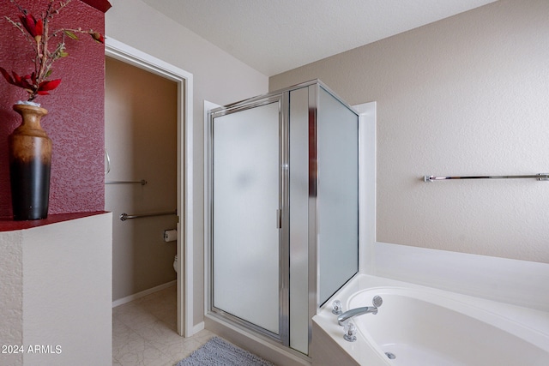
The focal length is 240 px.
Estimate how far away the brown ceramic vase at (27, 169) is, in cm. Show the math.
Edges: (28, 102), (28, 220)
Physical span ≈ 40.5 cm
Span in the image = 220 − 102 = 118 px
Distance from the camera = focal length × physical span / span in the image = 240 × 40.5 / 118 = 82.4 cm
